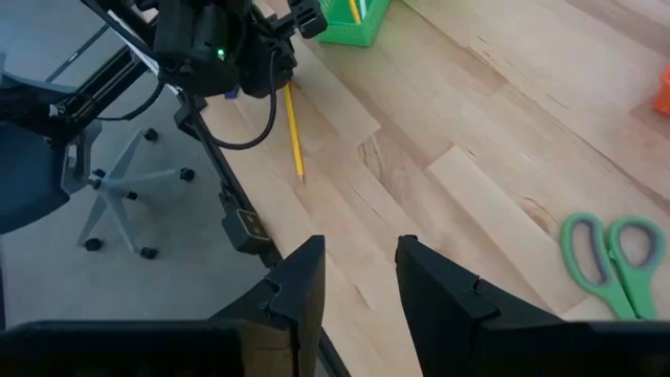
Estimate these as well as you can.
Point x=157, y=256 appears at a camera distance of 155.6 centimeters.
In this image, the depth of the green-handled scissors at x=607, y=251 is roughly 30.2 centimeters.
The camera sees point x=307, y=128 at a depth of 46.0 centimeters.
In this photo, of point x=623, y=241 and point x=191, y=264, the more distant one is point x=191, y=264.
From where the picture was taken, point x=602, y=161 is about 32.7 centimeters away.
